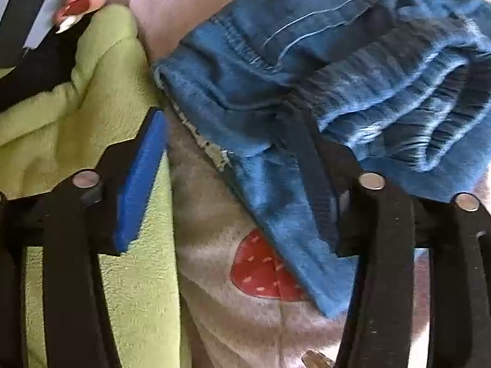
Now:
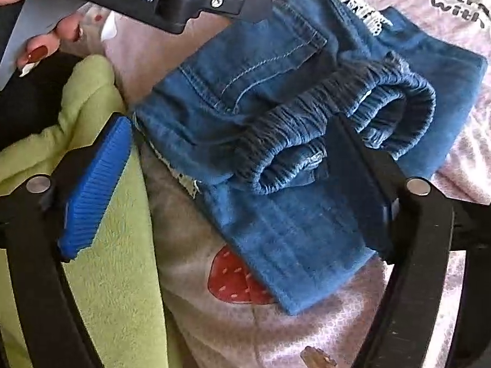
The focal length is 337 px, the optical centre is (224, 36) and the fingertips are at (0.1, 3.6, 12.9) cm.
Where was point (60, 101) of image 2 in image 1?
[75, 55]
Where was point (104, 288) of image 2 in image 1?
[113, 277]
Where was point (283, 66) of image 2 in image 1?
[333, 20]
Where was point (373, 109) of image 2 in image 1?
[437, 74]
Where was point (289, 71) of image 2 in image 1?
[340, 26]
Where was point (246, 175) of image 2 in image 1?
[287, 146]
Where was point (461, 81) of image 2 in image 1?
out of view
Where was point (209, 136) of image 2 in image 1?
[245, 99]
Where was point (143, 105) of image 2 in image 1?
[167, 60]
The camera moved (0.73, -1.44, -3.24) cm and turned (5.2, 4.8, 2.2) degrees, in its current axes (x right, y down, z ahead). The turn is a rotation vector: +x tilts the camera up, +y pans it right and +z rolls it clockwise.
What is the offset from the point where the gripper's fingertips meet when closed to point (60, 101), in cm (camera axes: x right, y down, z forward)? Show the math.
Match in image 1: (75, 55)
Lens distortion: too large to triangulate
Depth by eye ≈ 25.5 cm
Right of the camera ≈ -13.7 cm
Down from the camera ≈ 5.5 cm
Offset = (right, down, depth) − fingertips = (-13.7, 5.5, 25.5) − (0.1, 3.6, 12.9) = (-13.8, 1.9, 12.6) cm
Between the fingers? no
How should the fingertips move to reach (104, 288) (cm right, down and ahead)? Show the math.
Match in image 1: (113, 277)
Lens distortion: too large to triangulate
Depth by eye ≈ 14.6 cm
Right of the camera ≈ -7.0 cm
Down from the camera ≈ 14.8 cm
Offset = (right, down, depth) − fingertips = (-7.0, 14.8, 14.6) − (0.1, 3.6, 12.9) = (-7.1, 11.2, 1.7) cm
Between the fingers? no
